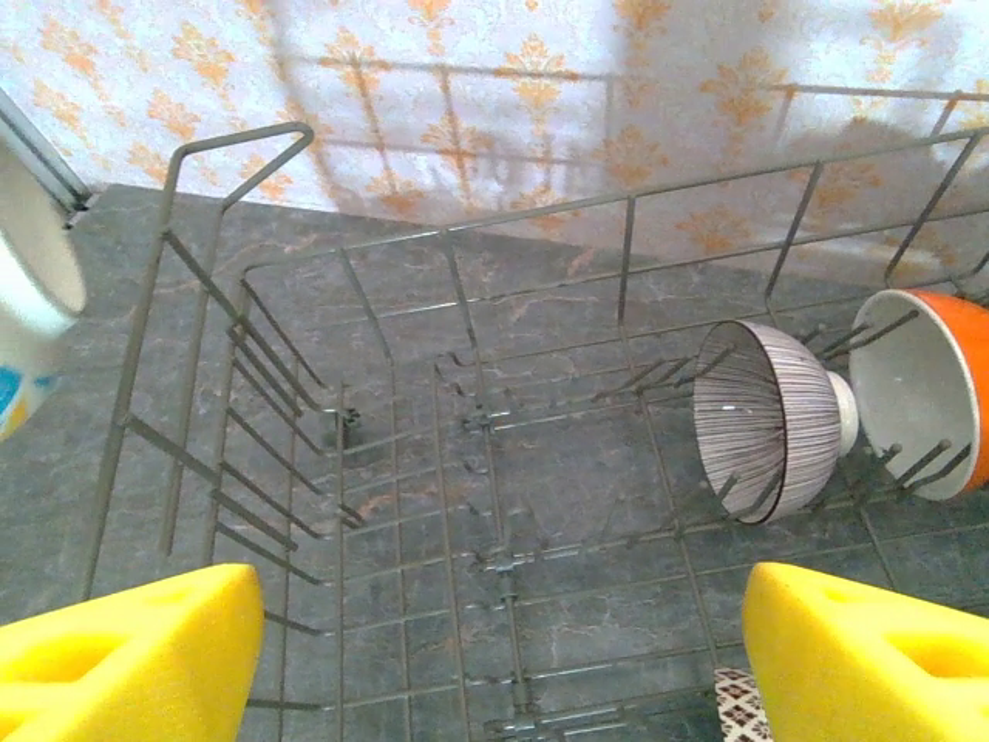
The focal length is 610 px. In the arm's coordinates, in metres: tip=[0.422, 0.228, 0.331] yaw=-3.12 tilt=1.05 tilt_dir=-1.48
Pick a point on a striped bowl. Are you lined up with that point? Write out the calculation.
Striped bowl: at (765, 418)
Going straight down, the gripper lands at: (571, 722)
Error right in the image ~ 0.134 m
Error up in the image ~ 0.160 m
Image right, in the arm's axes = (cos(yaw), sin(yaw)) = (cos(-3.12), sin(-3.12)) = (-1.000, -0.022)
Image up, in the arm's axes = (-sin(yaw), cos(yaw)) = (0.022, -1.000)
Move = error right * image right + error up * image up = 0.134 * (-1.000, -0.022) + 0.160 * (0.022, -1.000) = (-0.130, -0.163) m
New position = tip + move = (0.422, 0.228) + (-0.130, -0.163) = (0.292, 0.065) m
Distance to move = sqrt((-0.130)**2 + (-0.163)**2) = 0.208 m
Lined up (within 0.02 m)? 0.208 >= 0.02, so no
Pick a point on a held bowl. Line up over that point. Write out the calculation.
Held bowl: at (31, 294)
Going straight down, the gripper lands at: (571, 722)
Error right in the image ~ -0.114 m
Error up in the image ~ 0.072 m
Image right, in the arm's axes = (cos(yaw), sin(yaw)) = (cos(-3.12), sin(-3.12)) = (-1.000, -0.022)
Image up, in the arm's axes = (-sin(yaw), cos(yaw)) = (0.022, -1.000)
Move = error right * image right + error up * image up = -0.114 * (-1.000, -0.022) + 0.072 * (0.022, -1.000) = (0.116, -0.069) m
New position = tip + move = (0.422, 0.228) + (0.116, -0.069) = (0.538, 0.159) m
Distance to move = sqrt(0.116**2 + (-0.069)**2) = 0.135 m
Lined up before the move (within 0.02 m)? 0.135 >= 0.02, so no
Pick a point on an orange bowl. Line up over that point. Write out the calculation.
Orange bowl: at (927, 394)
Going straight down, the gripper lands at: (571, 722)
Error right in the image ~ 0.221 m
Error up in the image ~ 0.157 m
Image right, in the arm's axes = (cos(yaw), sin(yaw)) = (cos(-3.12), sin(-3.12)) = (-1.000, -0.022)
Image up, in the arm's axes = (-sin(yaw), cos(yaw)) = (0.022, -1.000)
Move = error right * image right + error up * image up = 0.221 * (-1.000, -0.022) + 0.157 * (0.022, -1.000) = (-0.218, -0.162) m
New position = tip + move = (0.422, 0.228) + (-0.218, -0.162) = (0.204, 0.066) m
Distance to move = sqrt((-0.218)**2 + (-0.162)**2) = 0.272 m
Lined up before the move (within 0.02 m)? 0.272 >= 0.02, so no
